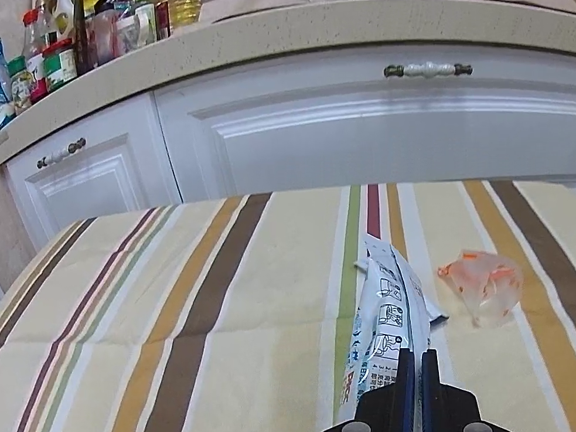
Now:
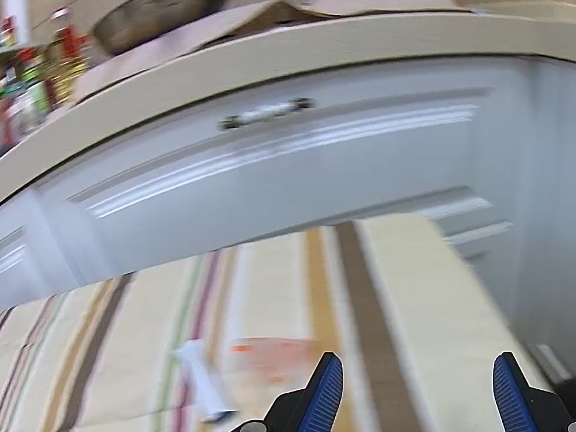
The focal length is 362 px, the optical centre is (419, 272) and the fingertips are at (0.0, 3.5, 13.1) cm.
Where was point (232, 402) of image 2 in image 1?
[442, 309]
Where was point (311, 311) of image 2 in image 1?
[494, 243]
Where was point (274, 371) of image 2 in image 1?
[483, 286]
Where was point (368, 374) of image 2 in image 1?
[560, 298]
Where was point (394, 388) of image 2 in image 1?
out of view
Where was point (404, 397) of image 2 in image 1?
out of view
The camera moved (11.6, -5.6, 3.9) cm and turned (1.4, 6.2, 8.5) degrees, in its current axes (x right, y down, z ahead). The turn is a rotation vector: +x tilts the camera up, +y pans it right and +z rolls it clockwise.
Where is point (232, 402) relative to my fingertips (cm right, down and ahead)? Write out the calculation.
Same point in image 1: (442, 309)
Lens distortion: too large to triangulate
Depth ≈ 20.9 cm
Right of the camera ≈ -12.6 cm
Down from the camera ≈ 8.8 cm
Offset = (right, down, depth) - fingertips = (-12.6, 8.8, 20.9) - (0.0, 3.5, 13.1) = (-12.6, 5.3, 7.8) cm
Would the fingertips close on that exact spot? no
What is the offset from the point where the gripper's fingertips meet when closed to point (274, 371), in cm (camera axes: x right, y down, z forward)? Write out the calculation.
Same point in image 1: (483, 286)
Lens distortion: significant, but it mostly cancels in the depth
With the camera's turn undone = (483, 286) rotated by (-1.4, -6.2, -8.5) degrees = (445, 288)
Parallax in x = 445 - 274 = 171 px
Pixels from centre = 445 - 419 = 26 px
Depth = (focal length · move right - pixels from centre · move ahead) / parallax = (362 · 11.6 - 26 · 3.9) / 171 = (4199.2 - 101.4) / 171 = 4097.8 / 171 = 24.0 cm
Right of the camera ≈ -10.5 cm
Down from the camera ≈ 7.2 cm
Offset = (right, down, depth) - fingertips = (-10.5, 7.2, 24.0) - (0.0, 3.5, 13.1) = (-10.5, 3.7, 10.9) cm
Would the fingertips close on that exact spot? no
